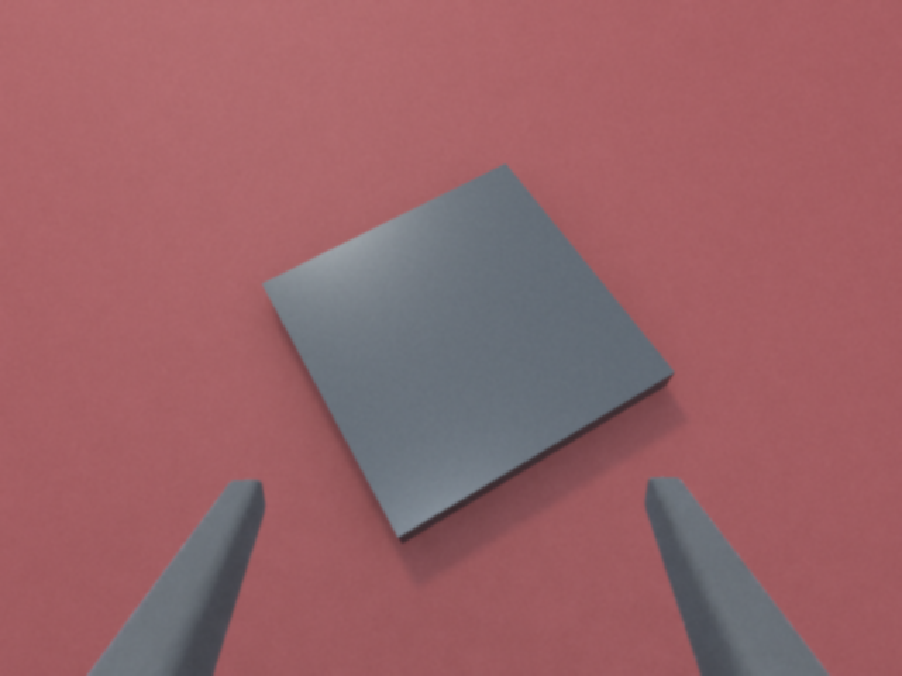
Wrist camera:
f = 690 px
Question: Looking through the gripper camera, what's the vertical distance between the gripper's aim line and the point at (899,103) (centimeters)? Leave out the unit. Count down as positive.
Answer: -5

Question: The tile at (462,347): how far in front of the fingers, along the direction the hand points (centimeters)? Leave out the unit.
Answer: 6

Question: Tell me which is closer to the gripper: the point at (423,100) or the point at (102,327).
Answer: point at (102,327)

